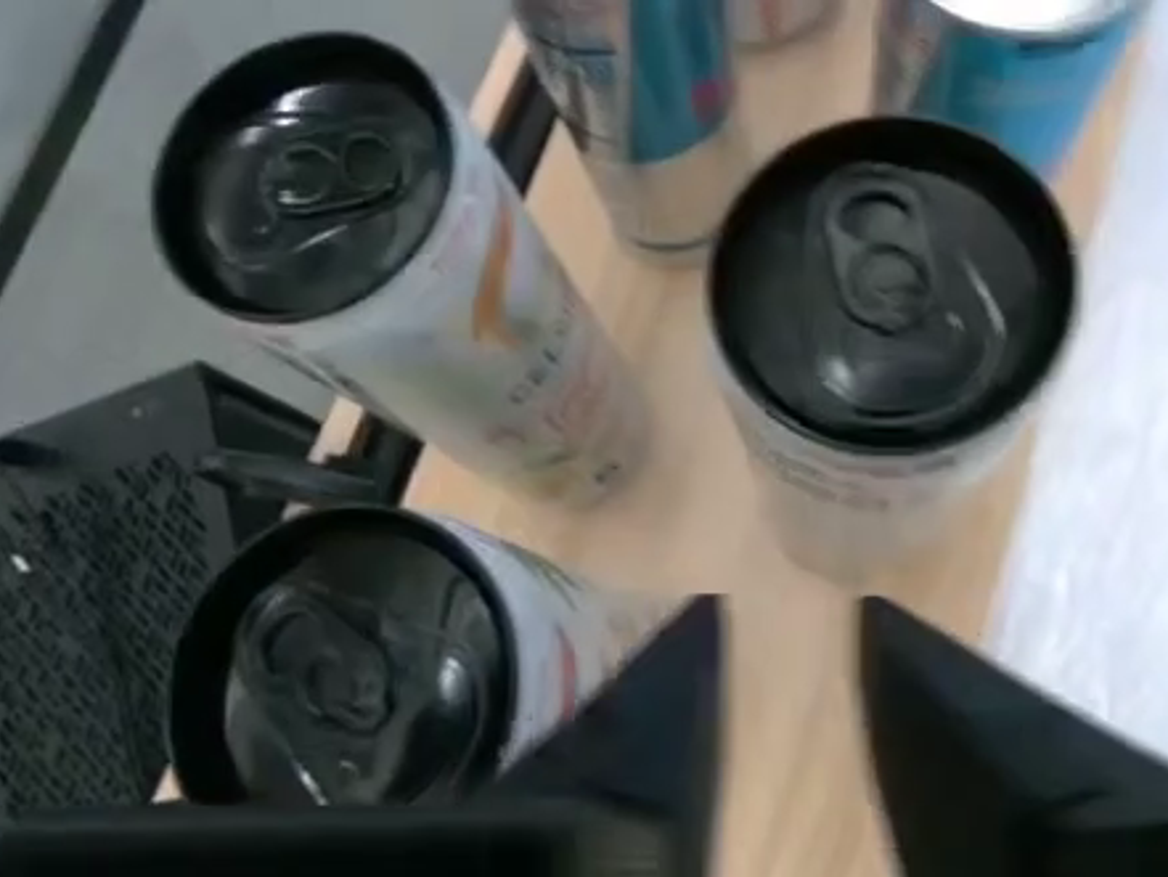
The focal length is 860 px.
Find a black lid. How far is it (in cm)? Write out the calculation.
Location: (305, 170)
Opposite edges: (192, 290), (414, 67)
Span in pixels = √((414 − 192)² + (290 − 67)²) = 315 px
Physical span ≈ 5.4 cm
Distance = focal length × physical span / span in pixels = 860 × 5.4 / 315 = 14.7 cm
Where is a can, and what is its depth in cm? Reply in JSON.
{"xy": [994, 64], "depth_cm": 16.9}
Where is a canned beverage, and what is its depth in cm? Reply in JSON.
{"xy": [345, 229], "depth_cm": 14.4}
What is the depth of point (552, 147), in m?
0.321
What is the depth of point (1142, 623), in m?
0.284
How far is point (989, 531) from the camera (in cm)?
25.7
